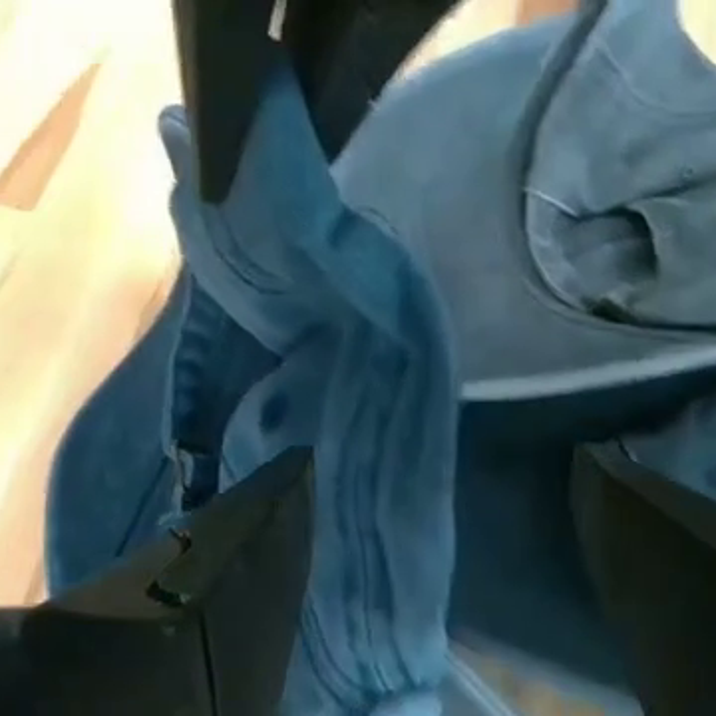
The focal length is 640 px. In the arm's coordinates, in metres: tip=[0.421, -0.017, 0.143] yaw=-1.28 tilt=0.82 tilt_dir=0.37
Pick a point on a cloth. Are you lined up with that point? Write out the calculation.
Cloth: at (631, 211)
Spot straight below the gripper: (456, 500)
Gap right in the picture ≈ 0.083 m
Gap up in the picture ≈ 0.153 m
Picture right, in the arm's axes = (cos(yaw), sin(yaw)) = (cos(-1.28), sin(-1.28)) = (0.287, -0.958)
Picture up, in the arm's axes = (-sin(yaw), cos(yaw)) = (0.958, 0.287)
Move = gap right · picture right + gap up · picture up = 0.083 · (0.287, -0.958) + 0.153 · (0.958, 0.287) = (0.170, -0.036) m
New position = tip + move = (0.421, -0.017) + (0.170, -0.036) = (0.591, -0.053) m
Length of the move = √(0.170² + (-0.036)²) = 0.174 m
Lined up (within 0.02 m)? 0.174 ≥ 0.02, so no
